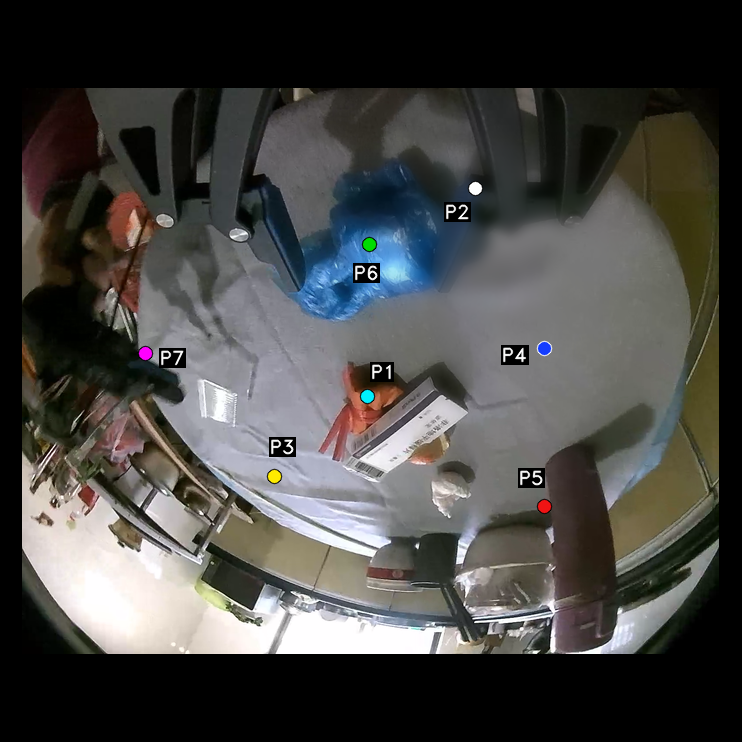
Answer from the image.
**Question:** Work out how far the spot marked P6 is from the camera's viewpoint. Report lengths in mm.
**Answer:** 115 millimetres

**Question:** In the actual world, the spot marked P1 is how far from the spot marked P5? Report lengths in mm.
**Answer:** 332 millimetres

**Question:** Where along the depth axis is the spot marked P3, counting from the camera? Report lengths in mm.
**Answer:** 411 millimetres

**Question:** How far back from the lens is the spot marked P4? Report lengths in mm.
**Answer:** 174 millimetres

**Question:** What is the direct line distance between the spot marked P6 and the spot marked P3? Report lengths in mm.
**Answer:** 430 millimetres

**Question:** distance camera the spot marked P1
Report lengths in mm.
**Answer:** 214 millimetres

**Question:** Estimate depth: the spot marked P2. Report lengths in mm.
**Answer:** 61 millimetres

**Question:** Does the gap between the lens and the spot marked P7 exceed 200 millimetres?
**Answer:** yes

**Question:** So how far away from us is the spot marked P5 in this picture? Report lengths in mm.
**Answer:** 288 millimetres

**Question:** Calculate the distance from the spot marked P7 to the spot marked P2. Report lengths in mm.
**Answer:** 474 millimetres

